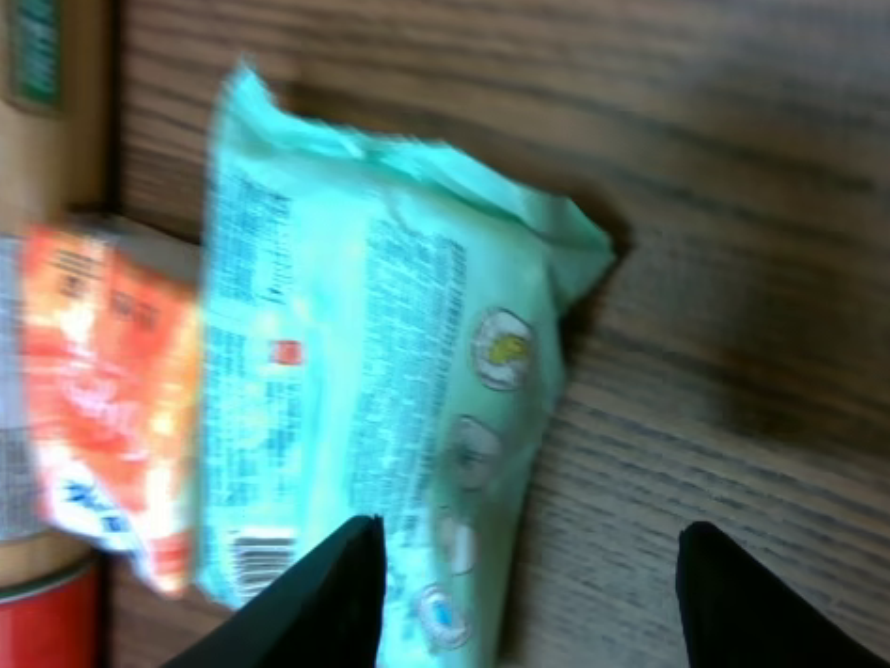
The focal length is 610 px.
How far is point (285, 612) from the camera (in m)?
0.064
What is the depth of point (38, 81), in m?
0.125
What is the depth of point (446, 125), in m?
0.119
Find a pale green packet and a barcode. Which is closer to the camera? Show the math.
Pale green packet: at (401, 266), depth ~ 9.8 cm
Barcode: at (260, 546), depth ~ 13.1 cm
Comparison: 9.8 < 13.1
Closer to the camera: pale green packet
